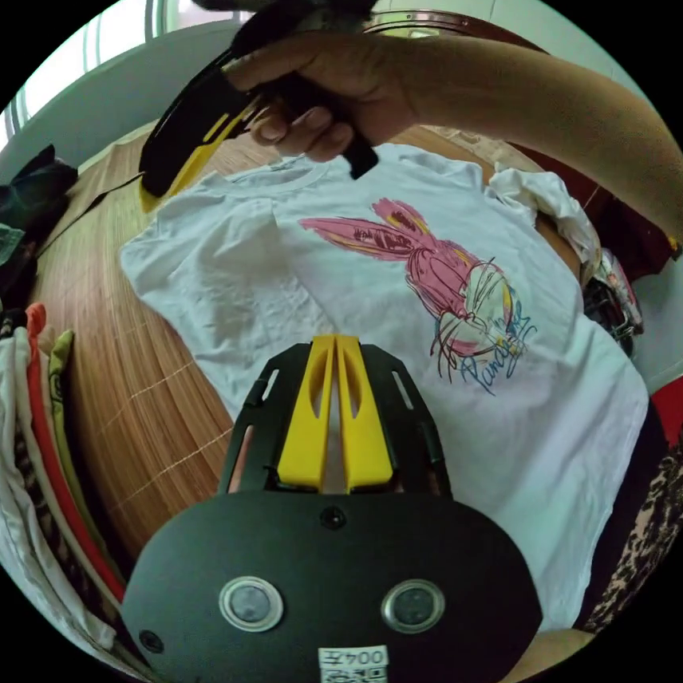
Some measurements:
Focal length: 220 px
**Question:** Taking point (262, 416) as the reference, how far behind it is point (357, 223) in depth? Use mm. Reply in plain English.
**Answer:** 210 mm farther.

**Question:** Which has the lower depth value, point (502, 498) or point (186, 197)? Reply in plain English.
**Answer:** Point (502, 498) is nearer the lens.

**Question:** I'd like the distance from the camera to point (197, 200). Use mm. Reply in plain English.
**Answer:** Estimated at 268 mm.

